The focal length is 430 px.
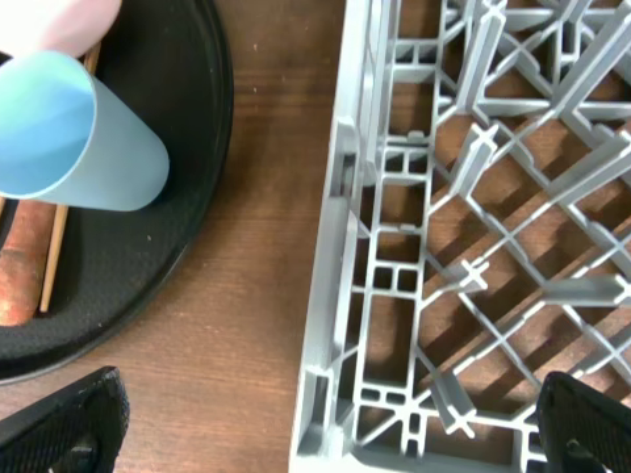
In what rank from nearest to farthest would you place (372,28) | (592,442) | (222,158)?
(592,442) < (372,28) < (222,158)

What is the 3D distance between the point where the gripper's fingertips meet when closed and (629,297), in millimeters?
118

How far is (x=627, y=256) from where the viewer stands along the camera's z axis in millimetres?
207

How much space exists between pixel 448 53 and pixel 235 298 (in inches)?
7.90

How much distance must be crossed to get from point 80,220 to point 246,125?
134mm

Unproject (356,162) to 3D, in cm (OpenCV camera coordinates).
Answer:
(1.8, -3.2, 18.5)

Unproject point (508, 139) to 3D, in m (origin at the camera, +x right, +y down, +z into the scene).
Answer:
(0.109, -0.055, 0.238)

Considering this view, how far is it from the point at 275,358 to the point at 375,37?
188mm

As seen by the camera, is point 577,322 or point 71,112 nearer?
point 577,322

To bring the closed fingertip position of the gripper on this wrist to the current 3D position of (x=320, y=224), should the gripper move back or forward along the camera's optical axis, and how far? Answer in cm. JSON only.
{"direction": "forward", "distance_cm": 6.8}

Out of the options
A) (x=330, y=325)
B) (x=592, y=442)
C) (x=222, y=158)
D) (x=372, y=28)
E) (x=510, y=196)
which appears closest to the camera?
(x=592, y=442)

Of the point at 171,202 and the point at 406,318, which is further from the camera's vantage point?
the point at 171,202

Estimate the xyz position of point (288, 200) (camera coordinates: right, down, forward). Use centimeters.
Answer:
(-1.7, -2.3, 27.5)

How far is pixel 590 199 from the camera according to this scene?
0.776ft

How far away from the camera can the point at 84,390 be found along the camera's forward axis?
0.265 feet

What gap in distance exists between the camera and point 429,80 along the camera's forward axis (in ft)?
0.851

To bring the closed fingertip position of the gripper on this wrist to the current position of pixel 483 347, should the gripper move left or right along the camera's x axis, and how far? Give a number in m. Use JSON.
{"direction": "right", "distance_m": 0.085}

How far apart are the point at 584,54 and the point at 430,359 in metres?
0.173

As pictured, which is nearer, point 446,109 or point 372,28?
point 372,28

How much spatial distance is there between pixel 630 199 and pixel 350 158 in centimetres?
17.1

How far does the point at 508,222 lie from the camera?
0.244 m

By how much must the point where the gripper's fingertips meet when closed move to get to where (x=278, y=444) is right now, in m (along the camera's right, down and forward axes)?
(-0.024, 0.090, 0.160)

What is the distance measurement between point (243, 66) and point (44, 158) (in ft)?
0.455

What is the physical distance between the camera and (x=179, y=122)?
29.6 centimetres

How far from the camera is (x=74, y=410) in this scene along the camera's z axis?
0.253 feet

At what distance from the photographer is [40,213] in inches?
11.37

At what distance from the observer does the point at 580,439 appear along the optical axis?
78 mm
